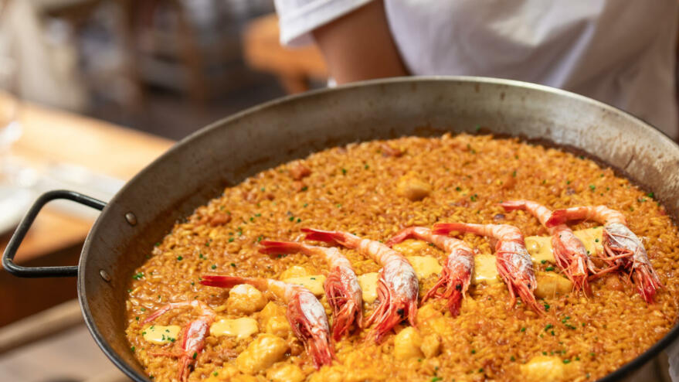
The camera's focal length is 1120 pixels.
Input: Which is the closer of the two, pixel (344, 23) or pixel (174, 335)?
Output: Pixel (174, 335).
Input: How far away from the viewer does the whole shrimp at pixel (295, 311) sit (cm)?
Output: Roughly 81 cm.
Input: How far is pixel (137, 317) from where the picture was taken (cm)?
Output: Roughly 85 cm.
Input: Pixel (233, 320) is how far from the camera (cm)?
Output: Roughly 83 cm.
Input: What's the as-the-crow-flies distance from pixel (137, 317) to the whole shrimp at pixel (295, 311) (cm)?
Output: Roughly 13 cm.
